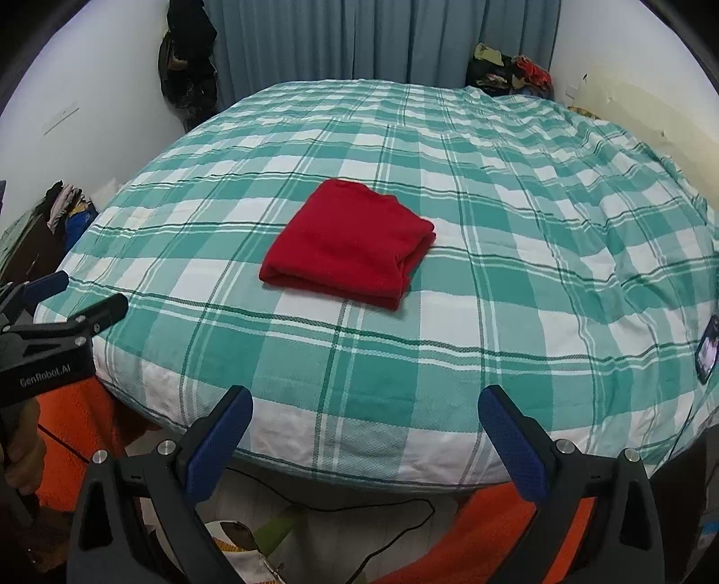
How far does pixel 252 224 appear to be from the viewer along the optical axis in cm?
42.0

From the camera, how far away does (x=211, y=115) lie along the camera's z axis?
1835 mm

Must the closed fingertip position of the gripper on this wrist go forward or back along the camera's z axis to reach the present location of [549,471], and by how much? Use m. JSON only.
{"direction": "back", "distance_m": 0.073}

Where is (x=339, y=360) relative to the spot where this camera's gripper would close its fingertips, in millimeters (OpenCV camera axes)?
(-27, 20, 163)

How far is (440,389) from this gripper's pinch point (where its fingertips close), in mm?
178

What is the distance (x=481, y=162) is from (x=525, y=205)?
0.641 feet

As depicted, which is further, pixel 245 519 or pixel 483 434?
pixel 245 519

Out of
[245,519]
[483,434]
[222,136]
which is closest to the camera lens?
[483,434]

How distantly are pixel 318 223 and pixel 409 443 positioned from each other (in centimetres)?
30.7

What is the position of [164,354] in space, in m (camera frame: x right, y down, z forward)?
(-0.254, 0.059, 0.285)

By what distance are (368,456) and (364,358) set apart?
108mm

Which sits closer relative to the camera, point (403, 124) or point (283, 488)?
point (283, 488)

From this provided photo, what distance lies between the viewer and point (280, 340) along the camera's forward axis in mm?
301

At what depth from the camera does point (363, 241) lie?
0.377 metres

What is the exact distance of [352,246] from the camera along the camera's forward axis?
0.367m

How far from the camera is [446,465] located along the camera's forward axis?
0.264 metres

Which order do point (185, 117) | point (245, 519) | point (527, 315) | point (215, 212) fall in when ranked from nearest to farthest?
point (527, 315) → point (215, 212) → point (245, 519) → point (185, 117)

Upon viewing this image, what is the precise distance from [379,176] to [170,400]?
534 millimetres

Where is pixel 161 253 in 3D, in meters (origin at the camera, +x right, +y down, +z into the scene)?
(-0.358, -0.097, 0.389)

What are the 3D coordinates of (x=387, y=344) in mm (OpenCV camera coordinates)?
(26, 41, 305)

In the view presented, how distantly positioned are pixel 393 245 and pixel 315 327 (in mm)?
165

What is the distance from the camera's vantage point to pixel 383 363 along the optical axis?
29.3 cm

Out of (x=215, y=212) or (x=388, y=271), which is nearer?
(x=388, y=271)

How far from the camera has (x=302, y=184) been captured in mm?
493

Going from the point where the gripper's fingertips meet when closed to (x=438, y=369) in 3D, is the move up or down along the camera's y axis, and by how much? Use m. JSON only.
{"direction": "down", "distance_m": 0.030}

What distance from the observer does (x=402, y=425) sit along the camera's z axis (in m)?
0.265

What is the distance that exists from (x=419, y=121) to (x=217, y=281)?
83.1 cm
